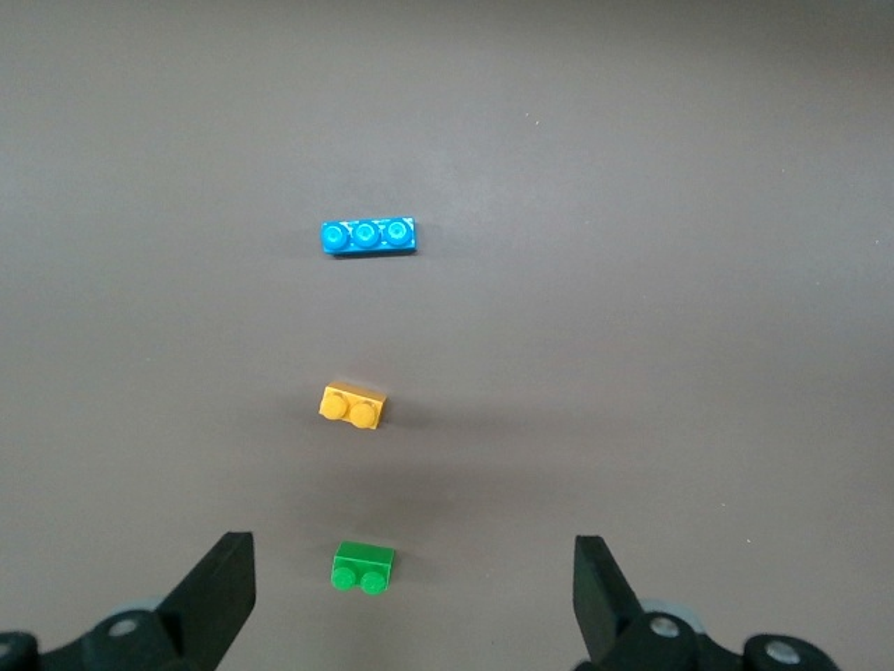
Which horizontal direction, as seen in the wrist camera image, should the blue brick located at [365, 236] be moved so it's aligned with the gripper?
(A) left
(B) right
(B) right
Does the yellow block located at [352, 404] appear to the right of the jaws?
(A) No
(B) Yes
(A) No
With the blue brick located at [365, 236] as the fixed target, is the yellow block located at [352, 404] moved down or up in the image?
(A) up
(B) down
(A) up
